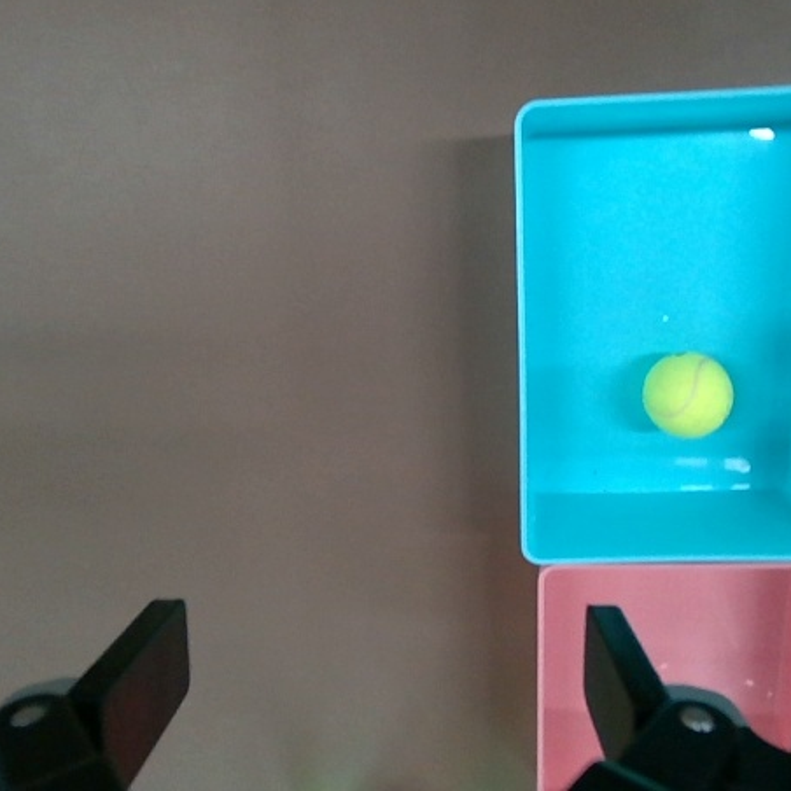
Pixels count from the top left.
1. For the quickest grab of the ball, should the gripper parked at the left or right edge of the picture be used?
right
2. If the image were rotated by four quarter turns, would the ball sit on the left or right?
right
